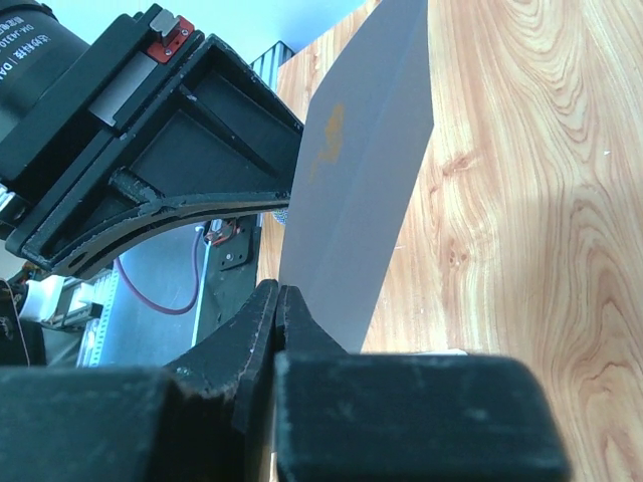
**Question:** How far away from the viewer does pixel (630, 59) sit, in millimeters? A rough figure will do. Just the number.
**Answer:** 338

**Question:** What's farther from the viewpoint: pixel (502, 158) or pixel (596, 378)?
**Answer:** pixel (502, 158)

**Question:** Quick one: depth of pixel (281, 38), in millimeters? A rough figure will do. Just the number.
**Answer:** 742

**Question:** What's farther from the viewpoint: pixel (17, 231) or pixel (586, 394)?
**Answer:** pixel (586, 394)

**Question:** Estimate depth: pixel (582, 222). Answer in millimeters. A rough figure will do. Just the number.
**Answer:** 322

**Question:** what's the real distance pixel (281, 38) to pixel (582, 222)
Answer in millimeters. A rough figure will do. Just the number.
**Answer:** 598

